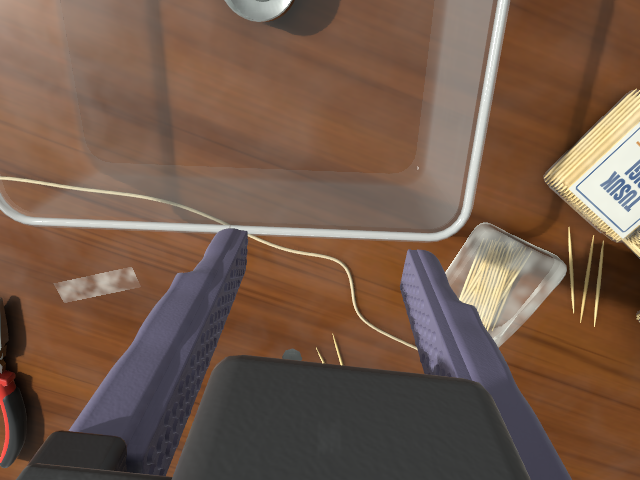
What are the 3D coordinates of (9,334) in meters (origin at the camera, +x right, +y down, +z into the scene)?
(-0.225, 0.068, 0.322)

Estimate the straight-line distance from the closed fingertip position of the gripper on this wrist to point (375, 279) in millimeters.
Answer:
133

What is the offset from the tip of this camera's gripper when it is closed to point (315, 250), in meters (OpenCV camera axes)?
(-0.005, -0.001, 0.120)

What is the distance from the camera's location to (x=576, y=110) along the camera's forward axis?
0.250 metres

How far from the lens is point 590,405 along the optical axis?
334 millimetres

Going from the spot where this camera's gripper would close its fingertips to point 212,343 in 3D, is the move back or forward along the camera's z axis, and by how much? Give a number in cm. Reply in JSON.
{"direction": "back", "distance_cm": 5.1}

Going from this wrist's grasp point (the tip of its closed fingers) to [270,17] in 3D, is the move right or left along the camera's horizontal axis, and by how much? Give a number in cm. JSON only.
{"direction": "left", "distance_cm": 2.8}

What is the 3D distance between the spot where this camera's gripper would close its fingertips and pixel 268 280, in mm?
136

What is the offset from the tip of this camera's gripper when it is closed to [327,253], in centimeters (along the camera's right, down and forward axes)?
(0.3, 0.1, 12.1)

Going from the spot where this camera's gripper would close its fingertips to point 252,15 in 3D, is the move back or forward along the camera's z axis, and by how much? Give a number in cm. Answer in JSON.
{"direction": "forward", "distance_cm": 6.3}

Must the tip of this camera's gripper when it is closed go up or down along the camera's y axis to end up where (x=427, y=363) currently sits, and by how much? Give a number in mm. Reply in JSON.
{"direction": "down", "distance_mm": 27}

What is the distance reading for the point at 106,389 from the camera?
84 mm

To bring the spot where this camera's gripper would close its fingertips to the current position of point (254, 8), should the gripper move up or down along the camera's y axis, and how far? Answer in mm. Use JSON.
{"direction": "up", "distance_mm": 127}

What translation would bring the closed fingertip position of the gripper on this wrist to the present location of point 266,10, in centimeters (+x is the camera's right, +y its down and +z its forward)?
(-3.0, -12.6, 6.1)

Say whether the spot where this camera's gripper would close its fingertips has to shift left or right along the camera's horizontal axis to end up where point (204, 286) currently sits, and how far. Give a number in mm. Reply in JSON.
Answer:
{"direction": "left", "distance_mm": 34}

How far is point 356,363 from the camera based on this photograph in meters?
0.324

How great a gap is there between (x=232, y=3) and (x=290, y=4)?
3.1 cm

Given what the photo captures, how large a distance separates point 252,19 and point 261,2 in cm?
1.7

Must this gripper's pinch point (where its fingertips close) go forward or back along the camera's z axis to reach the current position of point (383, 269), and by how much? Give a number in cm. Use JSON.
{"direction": "forward", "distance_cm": 12.4}
